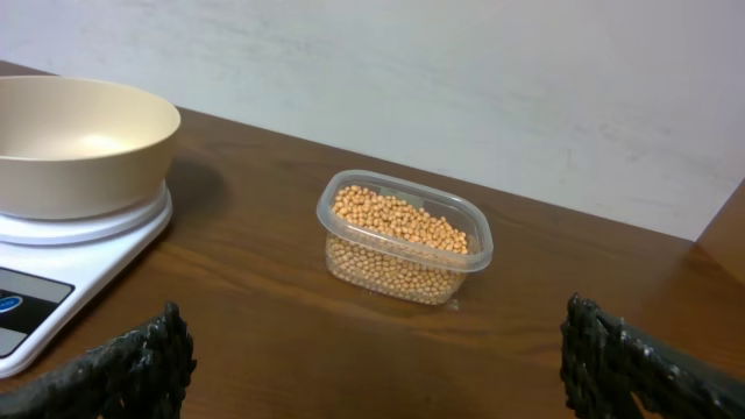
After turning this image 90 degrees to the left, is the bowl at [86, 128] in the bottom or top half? Bottom
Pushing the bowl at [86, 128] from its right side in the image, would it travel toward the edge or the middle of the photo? The edge
